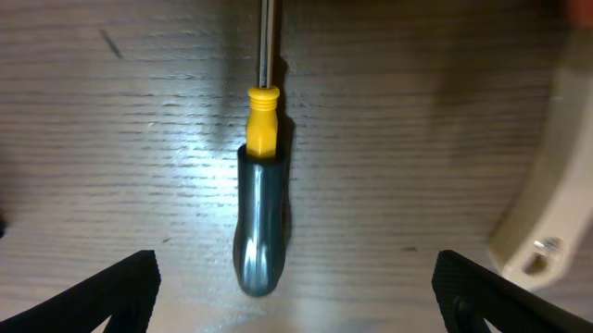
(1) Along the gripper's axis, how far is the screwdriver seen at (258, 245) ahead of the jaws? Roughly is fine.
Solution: 3 centimetres
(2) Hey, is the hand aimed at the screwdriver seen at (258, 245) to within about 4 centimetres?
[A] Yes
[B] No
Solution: [A] Yes
